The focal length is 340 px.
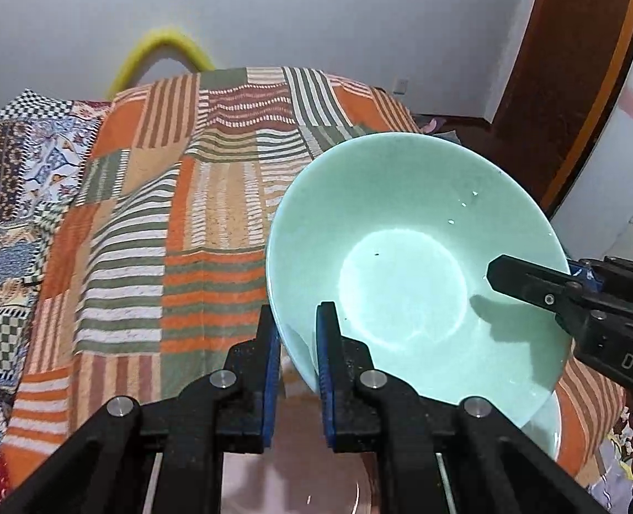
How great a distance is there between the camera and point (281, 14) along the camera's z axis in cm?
119.4

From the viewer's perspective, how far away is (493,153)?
79.50 inches

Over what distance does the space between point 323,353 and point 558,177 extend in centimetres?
150.9

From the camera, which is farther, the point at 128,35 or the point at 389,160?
the point at 128,35

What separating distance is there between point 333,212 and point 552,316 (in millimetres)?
122

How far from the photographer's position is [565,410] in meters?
0.27

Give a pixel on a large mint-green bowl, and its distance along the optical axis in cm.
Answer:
(411, 268), 16.4 cm

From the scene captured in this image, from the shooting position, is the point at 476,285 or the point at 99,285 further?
the point at 99,285

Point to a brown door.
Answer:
(577,36)

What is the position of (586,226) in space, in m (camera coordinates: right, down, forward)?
(1.136, -0.097, 1.088)

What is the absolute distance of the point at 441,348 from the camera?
152 millimetres

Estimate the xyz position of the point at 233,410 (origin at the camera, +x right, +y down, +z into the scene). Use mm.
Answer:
(-19, 36, 72)

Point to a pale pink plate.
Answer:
[296,494]

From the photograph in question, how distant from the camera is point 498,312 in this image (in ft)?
0.51

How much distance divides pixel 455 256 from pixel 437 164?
4.9 cm

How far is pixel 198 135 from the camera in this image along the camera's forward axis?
0.52 m

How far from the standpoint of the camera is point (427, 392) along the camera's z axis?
0.455ft

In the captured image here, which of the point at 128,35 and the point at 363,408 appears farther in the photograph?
the point at 128,35

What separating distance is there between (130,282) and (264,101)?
0.47 m

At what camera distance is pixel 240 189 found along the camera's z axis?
412 mm
